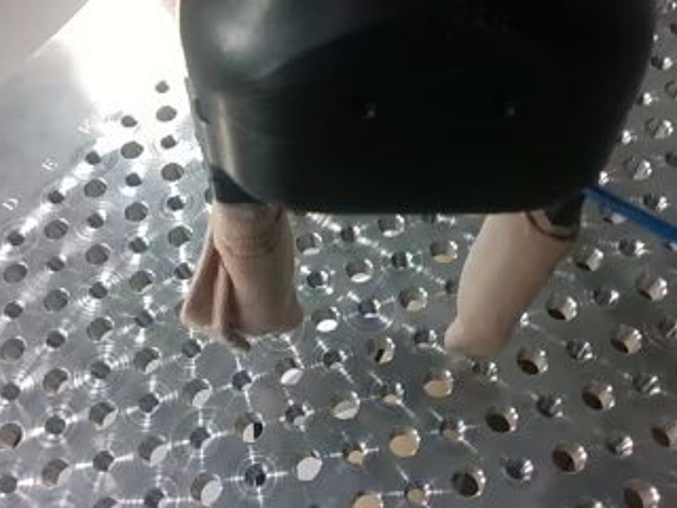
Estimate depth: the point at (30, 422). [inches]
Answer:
7.6
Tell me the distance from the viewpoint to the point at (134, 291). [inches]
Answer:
8.4
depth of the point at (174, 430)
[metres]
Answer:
0.188
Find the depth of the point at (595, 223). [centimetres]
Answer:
20.9
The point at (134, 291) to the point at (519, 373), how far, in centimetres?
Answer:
12.5
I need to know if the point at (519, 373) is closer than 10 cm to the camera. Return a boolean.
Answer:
False
